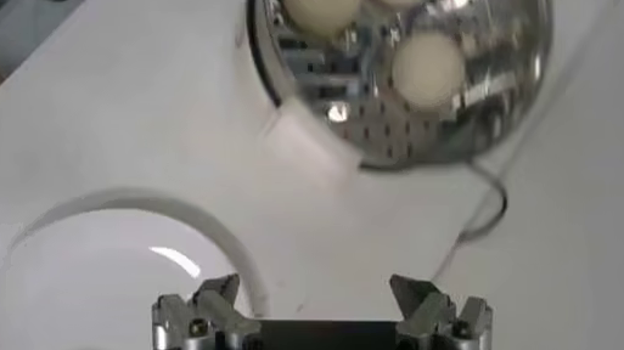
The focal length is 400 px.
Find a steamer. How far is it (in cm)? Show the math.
Position in the image: (488, 99)
Opposite edges: (262, 67), (545, 67)
Size in the image = 545 - 262 = 283 px
True size ~ 27.4 cm
Distance from the camera = focal length * true size / size in the image = 400 * 27.4 / 283 = 38.7 cm
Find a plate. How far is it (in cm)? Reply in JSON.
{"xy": [51, 257], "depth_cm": 45.1}
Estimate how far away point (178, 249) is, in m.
0.484
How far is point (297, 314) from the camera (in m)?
0.543
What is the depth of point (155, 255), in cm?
48.1
